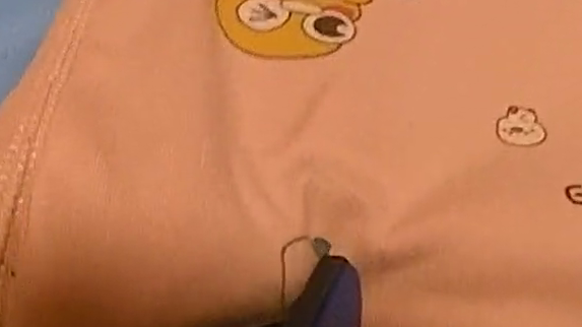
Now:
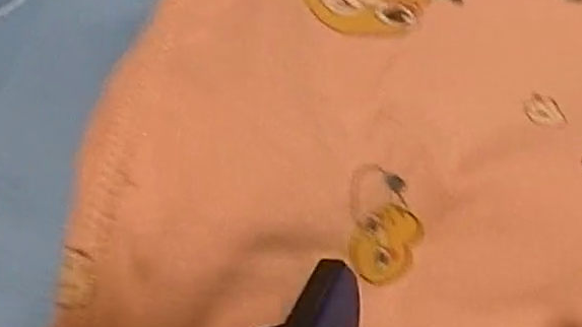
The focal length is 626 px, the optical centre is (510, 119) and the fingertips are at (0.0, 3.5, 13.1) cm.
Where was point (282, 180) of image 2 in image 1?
[190, 247]
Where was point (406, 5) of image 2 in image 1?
[343, 9]
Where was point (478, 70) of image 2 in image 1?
[438, 80]
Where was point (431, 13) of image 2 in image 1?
[374, 16]
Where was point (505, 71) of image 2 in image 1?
[473, 79]
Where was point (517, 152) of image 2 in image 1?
[488, 184]
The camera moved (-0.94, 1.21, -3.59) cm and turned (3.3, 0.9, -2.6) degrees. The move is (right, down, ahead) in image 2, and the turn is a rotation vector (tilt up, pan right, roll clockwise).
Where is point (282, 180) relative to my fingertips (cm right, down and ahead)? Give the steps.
In image 1: (190, 247)
Lens distortion: too large to triangulate
Estimated depth: about 13.9 cm
Right of the camera: about -5.3 cm
Down from the camera: about 1.4 cm
Offset = (right, down, depth) - fingertips = (-5.3, 1.4, 13.9) - (0.0, 3.5, 13.1) = (-5.3, -2.1, 0.8) cm
Between the fingers? no
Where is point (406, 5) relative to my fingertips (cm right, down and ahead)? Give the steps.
In image 1: (343, 9)
Lens distortion: small
With the camera's turn undone = (343, 9) rotated by (-3.3, -0.9, 2.6) degrees = (338, 38)
Parallax in x = 338 - 406 = -68 px
Pixels from centre = 338 - 510 = -172 px
Depth = (focal length * move right - pixels from centre * move ahead) / parallax = (626 * (-0.94) - (-172) * (-3.59)) / (-68) = (-588.44 - 617.48) / (-68) = -1205.92 / (-68) = 17.7 cm
Right of the camera = (x - centre x) * depth / focal length = (406 - 510) * 17.7 / 626 = -2.9 cm
Down from the camera = (y - centre y) * depth / focal length = (5 - 119) * 17.7 / 626 = -3.2 cm
Offset = (right, down, depth) - fingertips = (-2.9, -3.2, 17.7) - (0.0, 3.5, 13.1) = (-2.9, -6.7, 4.6) cm
Between the fingers? no
